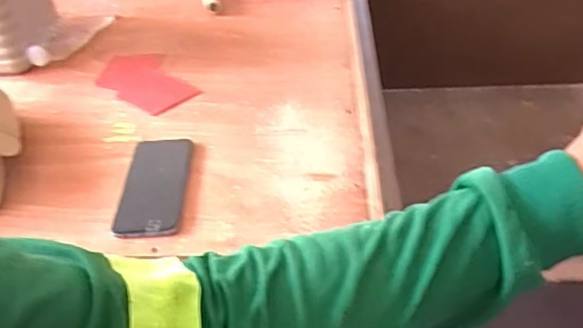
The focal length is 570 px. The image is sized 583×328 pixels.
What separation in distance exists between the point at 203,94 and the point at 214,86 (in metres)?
0.026

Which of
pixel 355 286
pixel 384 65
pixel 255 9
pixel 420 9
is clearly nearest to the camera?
pixel 355 286

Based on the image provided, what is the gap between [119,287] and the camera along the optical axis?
299 mm

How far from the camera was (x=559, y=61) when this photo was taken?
4.061 feet

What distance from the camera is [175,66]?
87.0cm

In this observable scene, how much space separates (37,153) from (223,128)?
0.796ft

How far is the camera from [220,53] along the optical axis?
888mm

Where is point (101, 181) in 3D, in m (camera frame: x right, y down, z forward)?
(-0.228, 0.021, 0.693)

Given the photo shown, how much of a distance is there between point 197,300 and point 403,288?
0.119 metres

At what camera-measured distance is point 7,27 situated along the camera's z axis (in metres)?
0.842

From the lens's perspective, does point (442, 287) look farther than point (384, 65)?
No

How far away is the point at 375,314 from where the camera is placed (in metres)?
0.334

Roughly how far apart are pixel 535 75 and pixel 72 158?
1.006m

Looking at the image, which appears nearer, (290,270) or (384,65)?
(290,270)

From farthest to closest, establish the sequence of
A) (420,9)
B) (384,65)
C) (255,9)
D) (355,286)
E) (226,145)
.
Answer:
(384,65)
(420,9)
(255,9)
(226,145)
(355,286)

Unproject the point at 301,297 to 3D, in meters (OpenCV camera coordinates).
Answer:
(0.006, 0.077, 0.333)

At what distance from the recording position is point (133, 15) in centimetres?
100.7

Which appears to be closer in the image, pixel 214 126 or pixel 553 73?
pixel 214 126

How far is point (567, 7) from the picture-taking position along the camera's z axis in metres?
1.149

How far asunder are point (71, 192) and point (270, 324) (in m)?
0.440

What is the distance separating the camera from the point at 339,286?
33.5cm

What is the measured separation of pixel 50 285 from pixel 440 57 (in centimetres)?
113.2

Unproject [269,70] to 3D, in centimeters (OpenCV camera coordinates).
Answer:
(-3.3, -14.1, 85.4)
